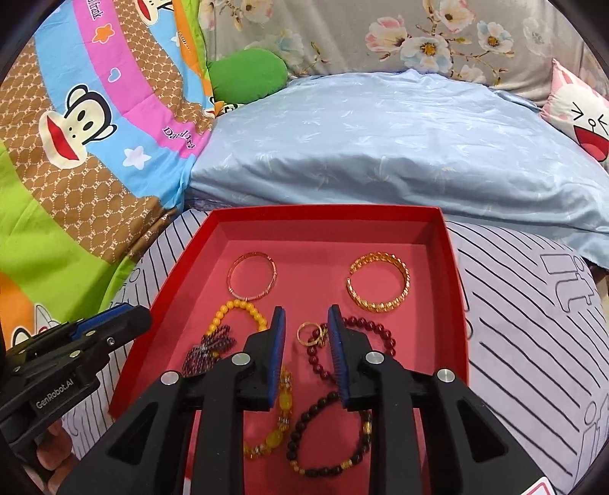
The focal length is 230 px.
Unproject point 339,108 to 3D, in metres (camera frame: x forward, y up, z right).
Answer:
(0.468, 0.344, 0.078)

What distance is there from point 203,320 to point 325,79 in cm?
97.3

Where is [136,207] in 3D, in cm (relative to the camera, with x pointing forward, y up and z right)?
(33.9, 8.8, -30.7)

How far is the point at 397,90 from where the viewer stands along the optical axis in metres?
0.567

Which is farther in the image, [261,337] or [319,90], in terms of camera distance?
[319,90]

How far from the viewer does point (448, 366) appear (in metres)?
0.122

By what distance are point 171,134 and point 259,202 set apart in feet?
1.042

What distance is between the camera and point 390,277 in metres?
0.202

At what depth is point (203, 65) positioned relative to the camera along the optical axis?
629 mm

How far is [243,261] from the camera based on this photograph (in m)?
0.254

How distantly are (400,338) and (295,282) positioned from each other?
0.353 feet

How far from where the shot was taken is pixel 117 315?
0.108 metres

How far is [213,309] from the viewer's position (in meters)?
0.218

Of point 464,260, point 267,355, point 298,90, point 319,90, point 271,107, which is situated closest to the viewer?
point 267,355

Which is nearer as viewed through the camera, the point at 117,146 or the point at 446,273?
the point at 446,273

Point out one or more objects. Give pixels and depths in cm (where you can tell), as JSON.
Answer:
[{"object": "pale blue satin pillow", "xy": [400, 149], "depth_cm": 29.4}, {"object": "bright monkey-print quilt", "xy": [88, 126]}]

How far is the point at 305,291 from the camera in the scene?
212 millimetres

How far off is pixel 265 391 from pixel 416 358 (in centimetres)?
13.1
